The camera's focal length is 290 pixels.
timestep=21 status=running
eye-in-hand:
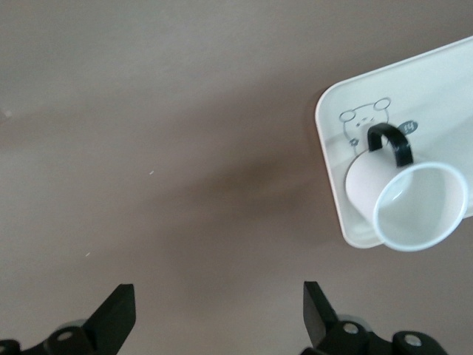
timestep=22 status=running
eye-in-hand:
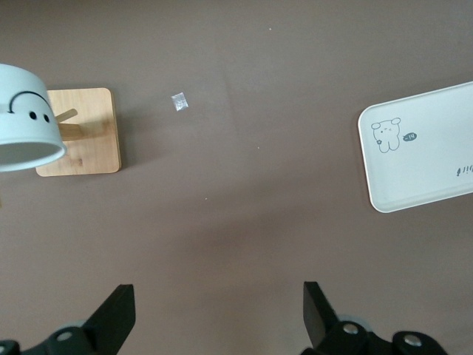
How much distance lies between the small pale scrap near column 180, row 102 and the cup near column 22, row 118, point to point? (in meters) 0.305 m.
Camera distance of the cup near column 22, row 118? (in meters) 0.267 m.
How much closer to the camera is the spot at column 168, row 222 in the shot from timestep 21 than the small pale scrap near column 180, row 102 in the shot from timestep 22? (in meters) 0.185 m.
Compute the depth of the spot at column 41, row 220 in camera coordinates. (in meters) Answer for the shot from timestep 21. 0.348 m.
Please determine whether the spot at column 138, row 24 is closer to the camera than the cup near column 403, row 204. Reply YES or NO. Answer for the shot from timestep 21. YES.
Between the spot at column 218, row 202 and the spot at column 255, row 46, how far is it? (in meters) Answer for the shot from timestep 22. 0.305 m.
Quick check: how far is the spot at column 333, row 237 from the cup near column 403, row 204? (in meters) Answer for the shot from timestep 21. 0.096 m.
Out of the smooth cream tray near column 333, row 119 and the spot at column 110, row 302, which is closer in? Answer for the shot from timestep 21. The spot at column 110, row 302.
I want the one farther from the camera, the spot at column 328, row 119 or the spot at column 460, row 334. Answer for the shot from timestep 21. The spot at column 460, row 334.
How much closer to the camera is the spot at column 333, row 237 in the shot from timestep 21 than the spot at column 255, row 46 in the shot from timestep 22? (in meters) 0.151 m.
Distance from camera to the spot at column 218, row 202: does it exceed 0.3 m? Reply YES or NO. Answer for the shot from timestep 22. YES.
